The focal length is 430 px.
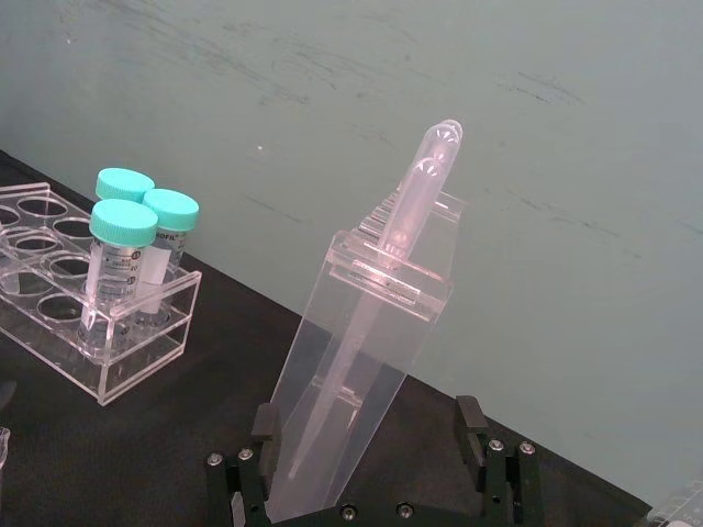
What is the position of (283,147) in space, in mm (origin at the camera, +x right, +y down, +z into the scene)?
(-103, -183, 677)

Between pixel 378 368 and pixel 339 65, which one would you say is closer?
pixel 378 368

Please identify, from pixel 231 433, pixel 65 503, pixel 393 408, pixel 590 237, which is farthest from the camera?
pixel 590 237

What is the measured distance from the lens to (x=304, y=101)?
642 mm

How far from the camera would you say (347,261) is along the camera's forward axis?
0.15m

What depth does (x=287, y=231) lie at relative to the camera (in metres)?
0.72

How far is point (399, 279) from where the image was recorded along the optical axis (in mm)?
151

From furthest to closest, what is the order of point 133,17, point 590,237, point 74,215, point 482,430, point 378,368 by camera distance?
point 133,17 → point 590,237 → point 74,215 → point 378,368 → point 482,430

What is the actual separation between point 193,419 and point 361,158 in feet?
1.49

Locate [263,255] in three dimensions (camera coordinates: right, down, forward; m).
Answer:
(-0.151, -0.016, 0.757)

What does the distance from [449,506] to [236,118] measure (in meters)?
0.61

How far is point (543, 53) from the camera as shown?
1.698 ft

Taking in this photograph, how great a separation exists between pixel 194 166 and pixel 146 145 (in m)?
0.10

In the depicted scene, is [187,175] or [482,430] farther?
[187,175]

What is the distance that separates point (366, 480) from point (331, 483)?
125mm

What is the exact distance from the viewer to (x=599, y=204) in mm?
547

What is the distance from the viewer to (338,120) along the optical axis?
2.077 ft

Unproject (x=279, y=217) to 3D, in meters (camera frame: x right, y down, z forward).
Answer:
(-0.117, -0.078, 0.721)

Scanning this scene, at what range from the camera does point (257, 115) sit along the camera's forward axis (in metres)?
0.67

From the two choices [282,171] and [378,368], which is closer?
[378,368]

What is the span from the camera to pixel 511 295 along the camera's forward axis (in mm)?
628

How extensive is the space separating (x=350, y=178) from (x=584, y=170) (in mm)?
316

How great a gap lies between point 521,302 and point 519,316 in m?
0.02
